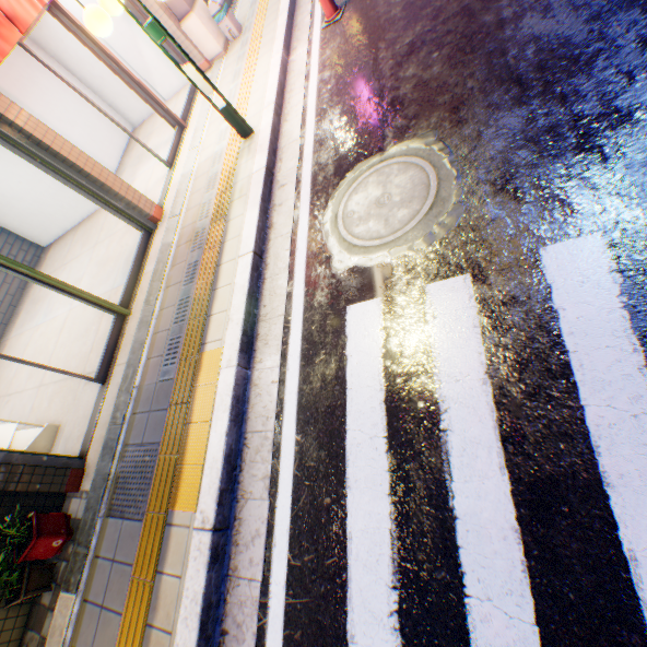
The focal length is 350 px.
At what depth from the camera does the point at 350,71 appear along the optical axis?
4740 millimetres

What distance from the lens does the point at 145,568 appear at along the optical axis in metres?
3.01

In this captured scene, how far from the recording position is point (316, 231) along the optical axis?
384cm

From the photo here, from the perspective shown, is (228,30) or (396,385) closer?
(396,385)

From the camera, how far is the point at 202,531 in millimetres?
2840

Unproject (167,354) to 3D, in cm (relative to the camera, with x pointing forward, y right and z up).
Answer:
(412, -186, -37)

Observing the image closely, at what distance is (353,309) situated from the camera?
3149mm

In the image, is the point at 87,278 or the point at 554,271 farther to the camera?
the point at 87,278

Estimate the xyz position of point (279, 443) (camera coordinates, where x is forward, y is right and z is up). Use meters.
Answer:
(3.03, -0.39, -1.03)

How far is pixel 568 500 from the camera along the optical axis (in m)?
1.90

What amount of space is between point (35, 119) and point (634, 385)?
654cm

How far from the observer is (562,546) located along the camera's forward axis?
1.85 meters

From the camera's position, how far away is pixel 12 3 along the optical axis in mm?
3340

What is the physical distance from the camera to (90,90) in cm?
821

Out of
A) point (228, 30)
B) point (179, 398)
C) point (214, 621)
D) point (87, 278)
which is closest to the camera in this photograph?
point (214, 621)

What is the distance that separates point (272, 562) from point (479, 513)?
157 centimetres

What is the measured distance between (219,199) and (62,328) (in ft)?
13.5

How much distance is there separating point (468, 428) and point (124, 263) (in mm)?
5971

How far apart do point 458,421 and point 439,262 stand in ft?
4.11

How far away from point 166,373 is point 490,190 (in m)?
3.73

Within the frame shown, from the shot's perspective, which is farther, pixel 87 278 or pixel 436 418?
pixel 87 278

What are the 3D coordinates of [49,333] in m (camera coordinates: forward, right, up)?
(6.63, -5.33, -0.20)

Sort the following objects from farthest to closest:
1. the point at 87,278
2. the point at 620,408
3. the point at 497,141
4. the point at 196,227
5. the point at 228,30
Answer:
1. the point at 228,30
2. the point at 87,278
3. the point at 196,227
4. the point at 497,141
5. the point at 620,408
